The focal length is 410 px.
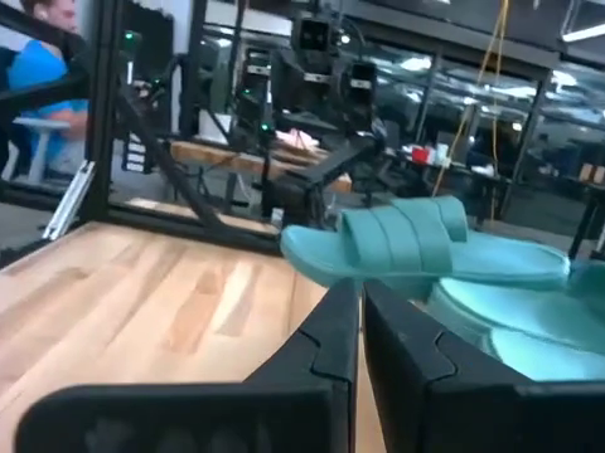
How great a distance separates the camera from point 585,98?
13.802ft

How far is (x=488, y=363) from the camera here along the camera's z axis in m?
0.063

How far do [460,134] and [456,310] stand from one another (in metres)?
4.716

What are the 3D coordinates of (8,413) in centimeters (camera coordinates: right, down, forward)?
(-23.0, 14.7, 33.6)

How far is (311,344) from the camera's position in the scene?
6.9cm

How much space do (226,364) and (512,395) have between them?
436 millimetres

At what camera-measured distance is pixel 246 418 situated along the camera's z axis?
1.40 inches

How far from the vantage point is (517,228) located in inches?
180.93

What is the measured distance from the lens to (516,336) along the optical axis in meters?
0.228

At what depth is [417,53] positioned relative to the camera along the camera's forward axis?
4472 mm

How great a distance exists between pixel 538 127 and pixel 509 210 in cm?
96.9

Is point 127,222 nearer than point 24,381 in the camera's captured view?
No

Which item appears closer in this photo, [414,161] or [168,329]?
[168,329]

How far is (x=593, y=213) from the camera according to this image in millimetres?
3556

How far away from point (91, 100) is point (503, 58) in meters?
4.702

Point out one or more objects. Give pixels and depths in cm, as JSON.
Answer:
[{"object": "slides", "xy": [458, 257], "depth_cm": 34.4}]

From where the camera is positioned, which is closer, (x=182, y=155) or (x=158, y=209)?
(x=158, y=209)

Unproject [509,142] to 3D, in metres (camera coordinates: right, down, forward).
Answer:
(2.333, -0.943, 4.450)
